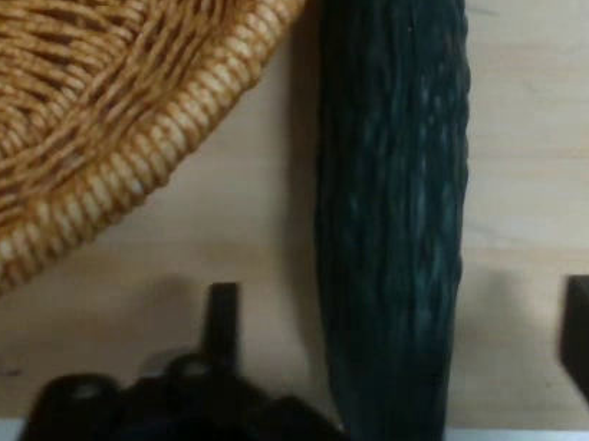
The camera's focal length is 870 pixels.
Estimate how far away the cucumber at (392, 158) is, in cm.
20.0
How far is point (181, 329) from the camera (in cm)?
21.5
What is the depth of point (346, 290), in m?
0.20
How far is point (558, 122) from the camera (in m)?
0.22
